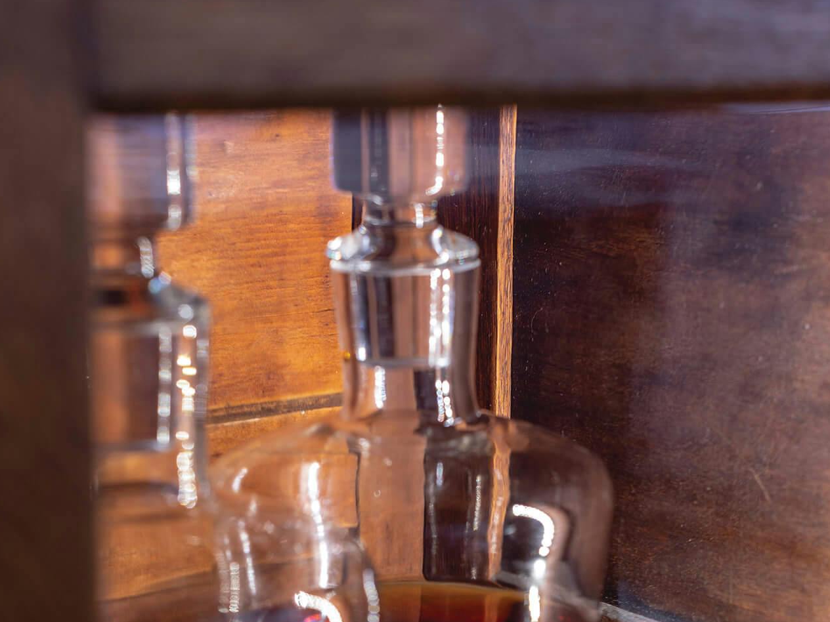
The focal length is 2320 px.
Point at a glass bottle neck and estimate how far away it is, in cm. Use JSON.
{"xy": [146, 374], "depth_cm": 49.5}
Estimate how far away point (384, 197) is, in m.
0.601
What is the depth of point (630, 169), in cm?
69.1
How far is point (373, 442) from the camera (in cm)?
62.3
